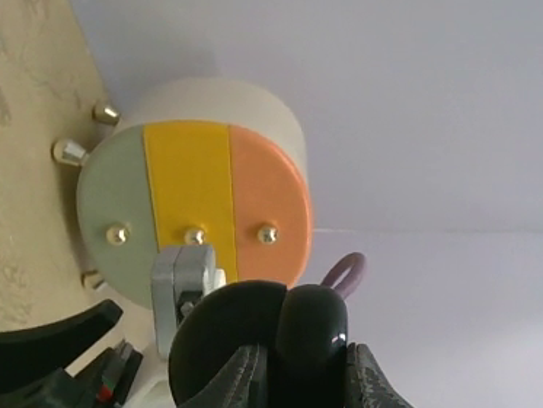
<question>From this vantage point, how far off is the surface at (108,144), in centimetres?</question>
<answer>Roughly 56.1 centimetres from the viewpoint.</answer>
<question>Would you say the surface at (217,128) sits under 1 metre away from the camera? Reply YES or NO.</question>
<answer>YES.</answer>
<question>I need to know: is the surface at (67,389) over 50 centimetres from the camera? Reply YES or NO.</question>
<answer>NO.</answer>
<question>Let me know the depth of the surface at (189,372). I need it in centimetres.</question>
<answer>That's 16.2 centimetres.</answer>
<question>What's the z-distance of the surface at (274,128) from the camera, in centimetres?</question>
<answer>Depth: 59.7 centimetres.</answer>
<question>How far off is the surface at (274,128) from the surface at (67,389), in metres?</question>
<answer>The distance is about 0.423 metres.</answer>
